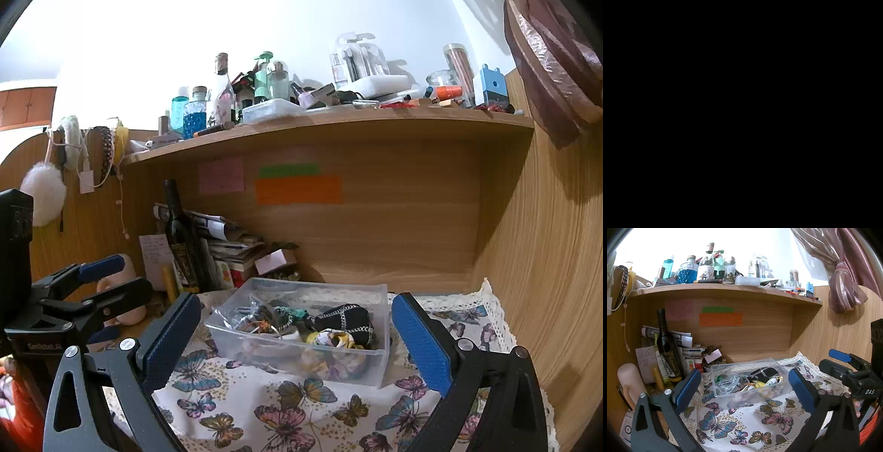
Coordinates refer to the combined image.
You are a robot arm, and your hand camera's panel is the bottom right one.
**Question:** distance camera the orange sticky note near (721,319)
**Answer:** roughly 48.1cm

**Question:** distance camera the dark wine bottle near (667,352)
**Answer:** roughly 26.0cm

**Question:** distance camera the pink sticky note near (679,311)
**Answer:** roughly 40.4cm

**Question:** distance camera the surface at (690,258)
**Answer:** roughly 22.9cm

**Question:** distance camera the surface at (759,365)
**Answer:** roughly 45.1cm

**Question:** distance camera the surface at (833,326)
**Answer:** roughly 33.9cm

